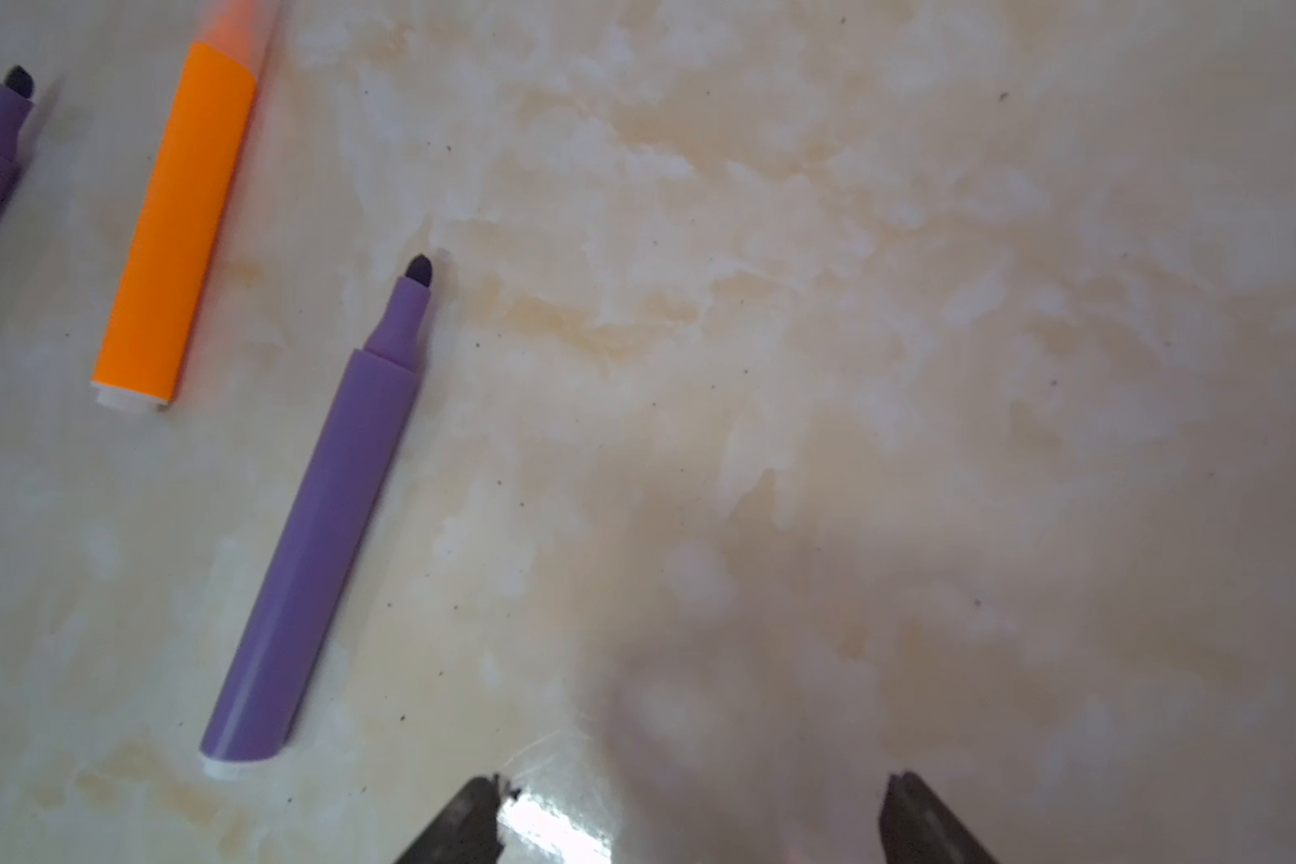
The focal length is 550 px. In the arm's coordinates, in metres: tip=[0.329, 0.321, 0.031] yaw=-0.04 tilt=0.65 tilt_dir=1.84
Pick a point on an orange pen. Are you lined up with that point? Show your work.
Orange pen: pixel (197, 155)
Going straight down, the gripper lands at: (705, 766)
Error right in the image ≈ -0.140 m
Error up in the image ≈ 0.148 m
Image right, in the arm's axes = (cos(yaw), sin(yaw)) = (cos(-0.04), sin(-0.04)) = (0.999, -0.040)
Image up, in the arm's axes = (-sin(yaw), cos(yaw)) = (0.040, 0.999)
Move = error right · image right + error up · image up = -0.140 · (0.999, -0.040) + 0.148 · (0.040, 0.999) = (-0.134, 0.153) m
Goal = tip + move = (0.329, 0.321) + (-0.134, 0.153) = (0.195, 0.474) m
Distance to move = √((-0.134)² + 0.153²) = 0.203 m
Lined up (within 0.02 m)? 0.203 ≥ 0.02, so no
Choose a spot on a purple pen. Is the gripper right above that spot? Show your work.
Purple pen: pixel (345, 476)
Going straight down, the gripper lands at: (705, 766)
Error right in the image ≈ -0.084 m
Error up in the image ≈ 0.060 m
Image right, in the arm's axes = (cos(yaw), sin(yaw)) = (cos(-0.04), sin(-0.04)) = (0.999, -0.040)
Image up, in the arm's axes = (-sin(yaw), cos(yaw)) = (0.040, 0.999)
Move = error right · image right + error up · image up = -0.084 · (0.999, -0.040) + 0.060 · (0.040, 0.999) = (-0.082, 0.063) m
Goal = tip + move = (0.329, 0.321) + (-0.082, 0.063) = (0.247, 0.384) m
Distance to move = √((-0.082)² + 0.063²) = 0.103 m
Lined up (within 0.02 m)? 0.103 ≥ 0.02, so no
